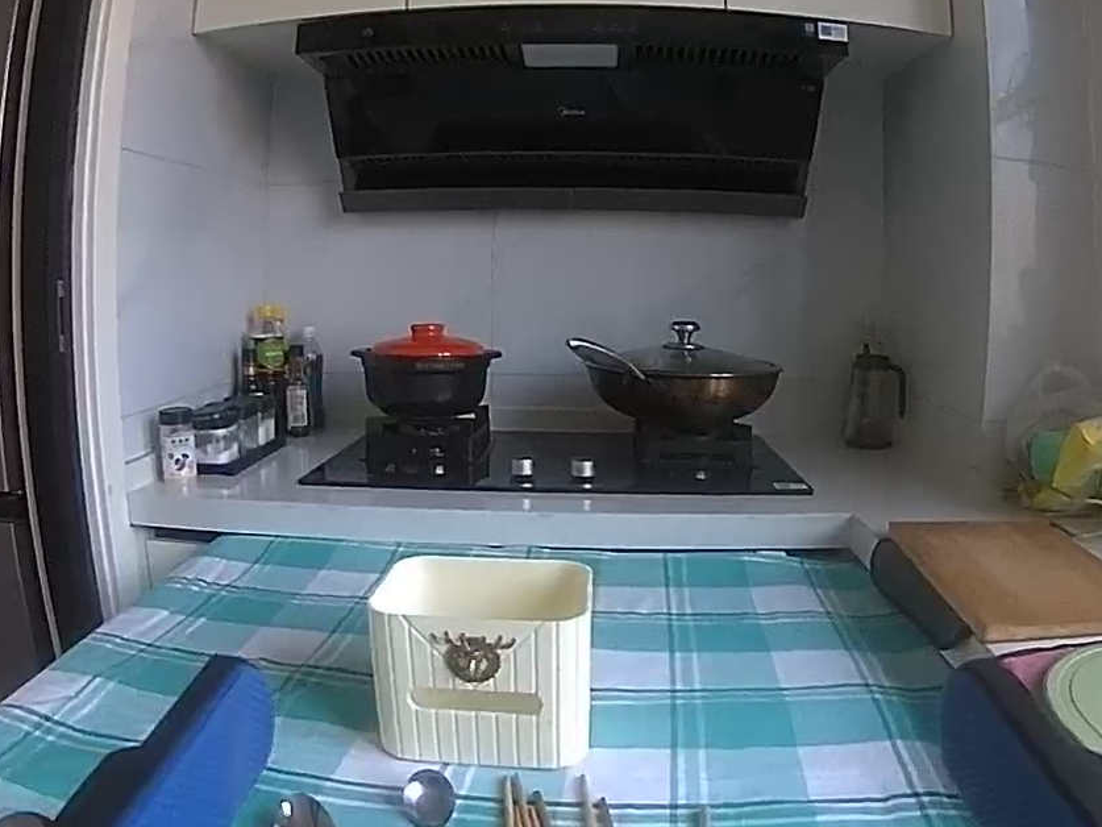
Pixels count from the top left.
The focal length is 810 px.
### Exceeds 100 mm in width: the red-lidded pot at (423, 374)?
yes

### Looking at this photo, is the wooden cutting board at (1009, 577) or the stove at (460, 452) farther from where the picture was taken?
stove

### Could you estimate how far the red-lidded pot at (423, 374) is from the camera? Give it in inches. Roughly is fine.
49

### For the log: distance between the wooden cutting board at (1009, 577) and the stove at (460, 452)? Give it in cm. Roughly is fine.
85

